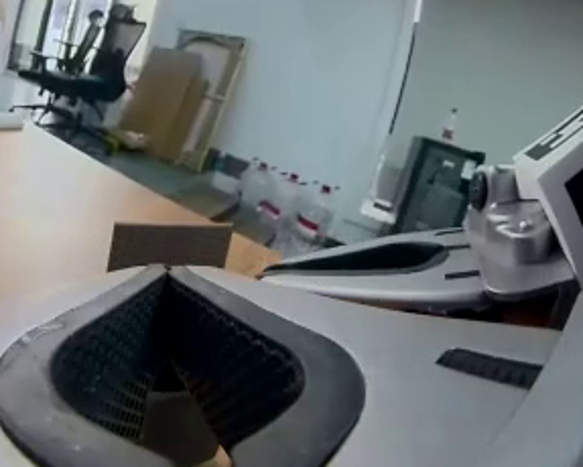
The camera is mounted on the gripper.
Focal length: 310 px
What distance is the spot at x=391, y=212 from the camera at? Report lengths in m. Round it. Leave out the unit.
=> 2.2
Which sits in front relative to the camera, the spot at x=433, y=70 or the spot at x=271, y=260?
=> spot at x=271, y=260
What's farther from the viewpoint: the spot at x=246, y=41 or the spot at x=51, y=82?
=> spot at x=246, y=41
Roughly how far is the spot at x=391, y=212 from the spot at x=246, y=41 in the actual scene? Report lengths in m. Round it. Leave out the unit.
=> 1.7
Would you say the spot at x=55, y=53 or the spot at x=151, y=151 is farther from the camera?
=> spot at x=55, y=53
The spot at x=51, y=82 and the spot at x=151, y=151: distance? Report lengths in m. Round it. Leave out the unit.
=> 1.0
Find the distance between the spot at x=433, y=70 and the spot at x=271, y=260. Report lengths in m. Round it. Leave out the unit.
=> 2.3
